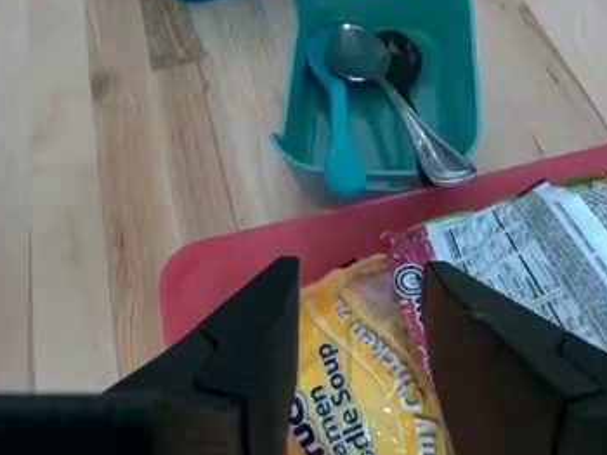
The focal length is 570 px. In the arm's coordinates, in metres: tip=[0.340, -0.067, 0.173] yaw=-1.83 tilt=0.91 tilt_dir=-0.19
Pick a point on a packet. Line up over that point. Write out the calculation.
Packet: at (366, 438)
Going straight down, the gripper lands at: (365, 414)
Offset right in the picture ≈ 0.001 m
Offset up in the picture ≈ -0.010 m
Picture right, in the arm's axes = (cos(yaw), sin(yaw)) = (cos(-1.83), sin(-1.83)) = (-0.256, -0.967)
Picture up, in the arm's axes = (-sin(yaw), cos(yaw)) = (0.967, -0.256)
Move = offset right × picture right + offset up × picture up = 0.001 × (-0.256, -0.967) + (-0.010) × (0.967, -0.256) = (-0.010, 0.002) m
Goal = tip + move = (0.340, -0.067) + (-0.010, 0.002) = (0.330, -0.065) m
Length of the move = √((-0.010)² + 0.002²) = 0.010 m
Already lined up (within 0.02 m)? 0.010 < 0.02, so yes
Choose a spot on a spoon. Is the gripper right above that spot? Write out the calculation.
Spoon: at (358, 56)
Going straight down, the gripper lands at: (365, 414)
Offset right in the picture ≈ 0.005 m
Offset up in the picture ≈ 0.215 m
Picture right, in the arm's axes = (cos(yaw), sin(yaw)) = (cos(-1.83), sin(-1.83)) = (-0.256, -0.967)
Picture up, in the arm's axes = (-sin(yaw), cos(yaw)) = (0.967, -0.256)
Move = offset right × picture right + offset up × picture up = 0.005 × (-0.256, -0.967) + 0.215 × (0.967, -0.256) = (0.207, -0.060) m
Goal = tip + move = (0.340, -0.067) + (0.207, -0.060) = (0.547, -0.127) m
Length of the move = √(0.207² + (-0.060)²) = 0.216 m
Lined up (within 0.02 m)? 0.216 ≥ 0.02, so no
